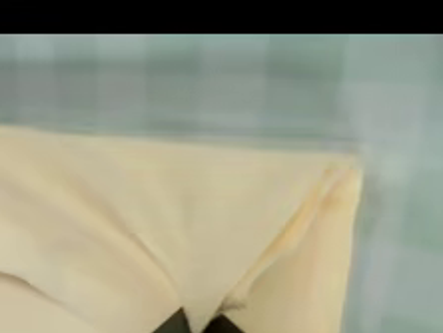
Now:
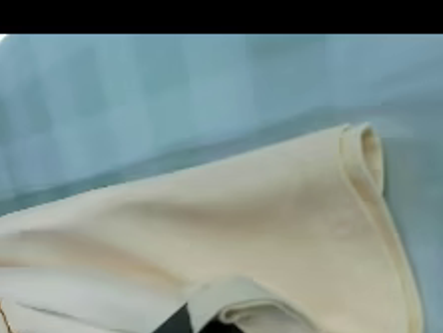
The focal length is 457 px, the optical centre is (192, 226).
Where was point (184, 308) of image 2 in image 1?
moved
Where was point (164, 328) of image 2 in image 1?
on the gripper
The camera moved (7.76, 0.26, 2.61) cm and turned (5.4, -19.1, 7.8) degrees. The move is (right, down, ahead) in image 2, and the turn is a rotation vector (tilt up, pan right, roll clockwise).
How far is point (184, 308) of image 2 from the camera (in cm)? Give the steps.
Same point in image 1: it moved, so can't triangulate
Estimated depth: about 18.7 cm
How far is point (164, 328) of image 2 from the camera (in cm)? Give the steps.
Same point in image 1: it moves with the camera, so can't triangulate
Estimated depth: about 16.4 cm
